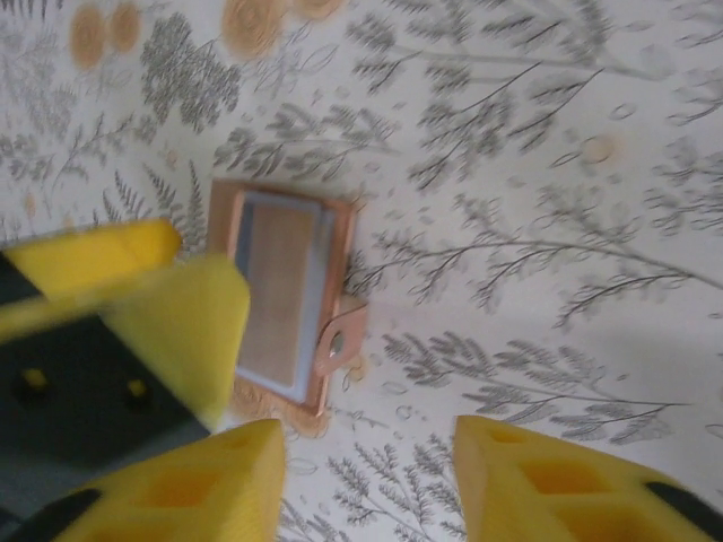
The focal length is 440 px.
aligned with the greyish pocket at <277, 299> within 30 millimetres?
no
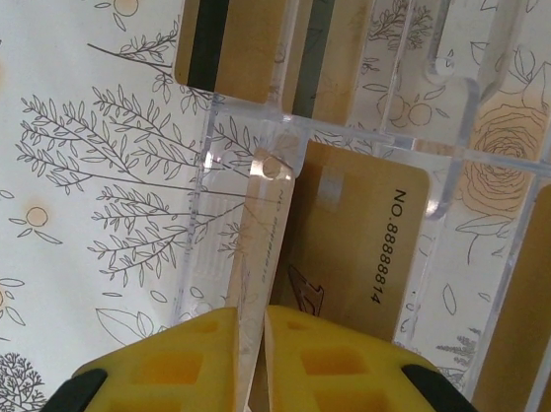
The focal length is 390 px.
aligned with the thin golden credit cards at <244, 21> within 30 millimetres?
no
